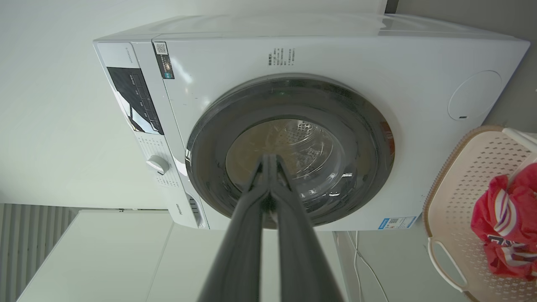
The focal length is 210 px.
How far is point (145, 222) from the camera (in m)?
1.604
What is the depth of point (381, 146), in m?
0.449
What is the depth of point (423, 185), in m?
0.585
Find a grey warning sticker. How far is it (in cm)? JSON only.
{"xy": [280, 55], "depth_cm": 37.4}
